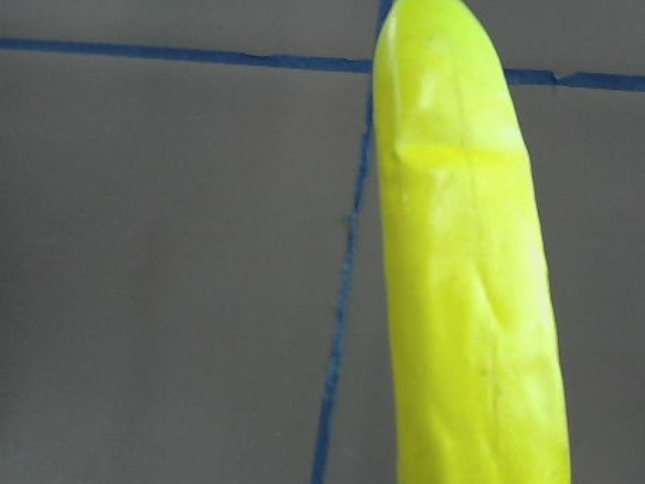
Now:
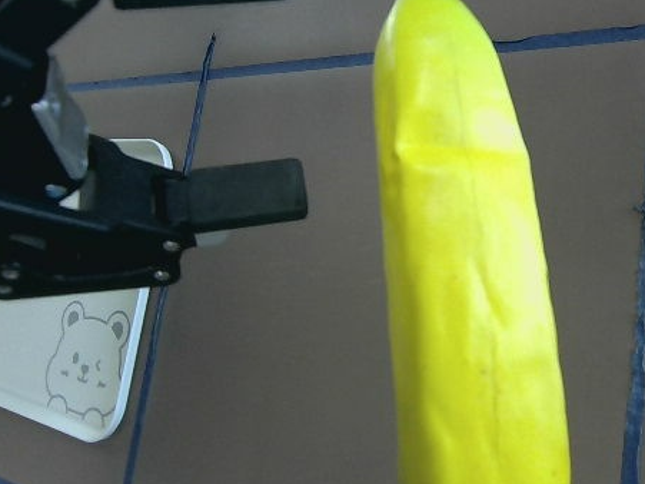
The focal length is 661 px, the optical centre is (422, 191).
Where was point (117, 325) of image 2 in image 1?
out of view
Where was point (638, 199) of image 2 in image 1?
[346, 213]
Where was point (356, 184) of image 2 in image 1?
[119, 172]
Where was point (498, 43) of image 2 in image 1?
[247, 57]
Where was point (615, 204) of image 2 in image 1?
[329, 214]
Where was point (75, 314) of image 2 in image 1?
out of view
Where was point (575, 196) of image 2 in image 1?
[300, 205]
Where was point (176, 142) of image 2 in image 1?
out of view
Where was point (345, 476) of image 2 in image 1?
[103, 430]
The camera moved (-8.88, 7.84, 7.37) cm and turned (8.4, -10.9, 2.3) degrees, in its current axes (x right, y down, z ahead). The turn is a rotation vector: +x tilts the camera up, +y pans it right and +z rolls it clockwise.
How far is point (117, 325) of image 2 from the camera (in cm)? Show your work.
Same point in image 1: out of view, so can't triangulate
Estimated depth ≈ 58.7 cm
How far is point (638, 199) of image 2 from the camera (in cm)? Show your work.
Same point in image 1: (346, 213)
Lens distortion: small
Corrected for the turn = (346, 213) rotated by (-8.4, 10.9, -2.3) degrees = (475, 312)
Disparity in x = 475 − 638 = -163 px
Pixels from centre = 475 − 422 = 53 px
Depth = (focal length × move right − pixels from centre × move ahead) ÷ disparity = (661 × (-8.88) − 53 × 7.37) ÷ (-163) = (-5869.68 − 390.61) ÷ (-163) = -6260.29 ÷ (-163) = 38.4 cm
